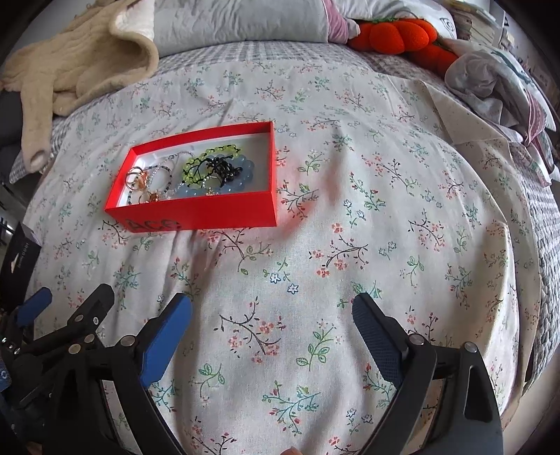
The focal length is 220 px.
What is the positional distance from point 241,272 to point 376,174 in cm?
19.9

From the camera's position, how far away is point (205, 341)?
16.4 cm

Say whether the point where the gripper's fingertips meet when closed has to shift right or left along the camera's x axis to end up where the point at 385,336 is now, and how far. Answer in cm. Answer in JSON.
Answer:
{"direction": "right", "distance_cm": 4.1}

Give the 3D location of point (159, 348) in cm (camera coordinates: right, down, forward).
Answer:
(-4.3, 4.2, 6.4)

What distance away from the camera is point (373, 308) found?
0.276ft

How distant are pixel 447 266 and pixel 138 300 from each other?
0.339m

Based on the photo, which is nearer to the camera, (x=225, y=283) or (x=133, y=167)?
(x=225, y=283)

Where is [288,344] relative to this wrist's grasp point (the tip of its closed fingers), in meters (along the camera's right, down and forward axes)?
(0.010, 0.053, 0.032)

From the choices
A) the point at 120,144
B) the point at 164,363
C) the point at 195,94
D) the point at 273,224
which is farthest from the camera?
the point at 195,94

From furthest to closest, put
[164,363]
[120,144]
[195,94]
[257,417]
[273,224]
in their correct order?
[195,94] → [120,144] → [273,224] → [257,417] → [164,363]

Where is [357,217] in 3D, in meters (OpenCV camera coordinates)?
(0.086, -0.019, 0.215)

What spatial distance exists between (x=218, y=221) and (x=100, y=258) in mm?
169

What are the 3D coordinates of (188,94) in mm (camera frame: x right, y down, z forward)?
(-176, -287, 346)

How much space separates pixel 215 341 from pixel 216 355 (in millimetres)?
13

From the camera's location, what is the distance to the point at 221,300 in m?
0.180

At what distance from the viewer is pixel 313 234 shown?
20.6cm

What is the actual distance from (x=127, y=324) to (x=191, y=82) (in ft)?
1.451

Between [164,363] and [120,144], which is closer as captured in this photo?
[164,363]

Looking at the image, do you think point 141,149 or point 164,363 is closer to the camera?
point 164,363

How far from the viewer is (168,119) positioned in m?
0.336

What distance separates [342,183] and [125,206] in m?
0.230

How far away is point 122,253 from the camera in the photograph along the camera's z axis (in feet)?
0.687

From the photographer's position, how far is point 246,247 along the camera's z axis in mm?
203

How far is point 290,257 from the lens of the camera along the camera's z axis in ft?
0.646

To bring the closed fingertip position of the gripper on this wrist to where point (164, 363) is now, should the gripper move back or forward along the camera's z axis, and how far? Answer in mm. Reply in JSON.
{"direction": "back", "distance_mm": 64}

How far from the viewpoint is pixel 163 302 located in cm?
18.9

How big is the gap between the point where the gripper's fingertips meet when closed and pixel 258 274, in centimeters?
6.3
